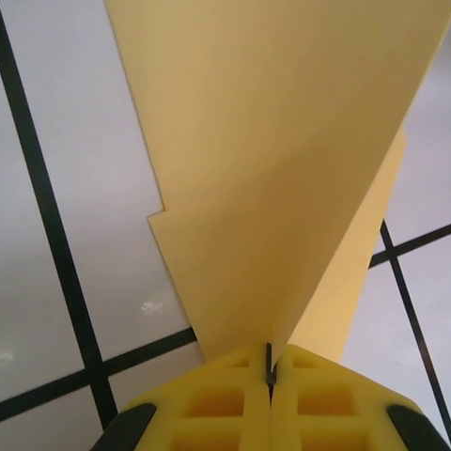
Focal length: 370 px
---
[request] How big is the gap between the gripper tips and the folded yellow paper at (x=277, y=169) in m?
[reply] 0.054 m
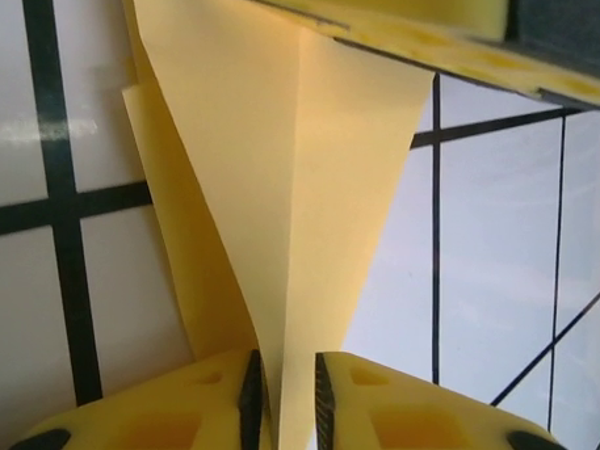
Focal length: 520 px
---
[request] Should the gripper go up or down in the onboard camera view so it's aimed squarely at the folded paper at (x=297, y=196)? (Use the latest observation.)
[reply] up
